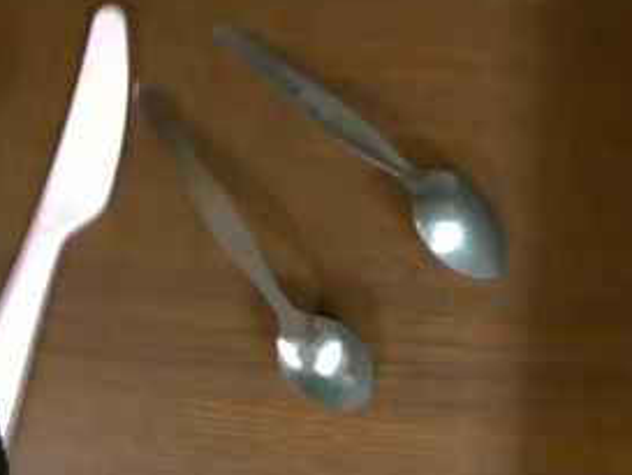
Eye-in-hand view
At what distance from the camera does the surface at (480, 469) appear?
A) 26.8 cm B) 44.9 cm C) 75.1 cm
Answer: A
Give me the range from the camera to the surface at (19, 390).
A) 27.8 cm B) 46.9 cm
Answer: A
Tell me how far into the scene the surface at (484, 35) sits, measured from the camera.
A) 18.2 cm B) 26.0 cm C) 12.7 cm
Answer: B
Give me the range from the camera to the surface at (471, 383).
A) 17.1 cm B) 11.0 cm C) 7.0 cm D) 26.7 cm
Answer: D
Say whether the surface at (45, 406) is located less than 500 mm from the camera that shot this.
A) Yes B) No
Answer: A
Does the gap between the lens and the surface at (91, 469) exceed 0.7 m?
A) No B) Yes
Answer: A
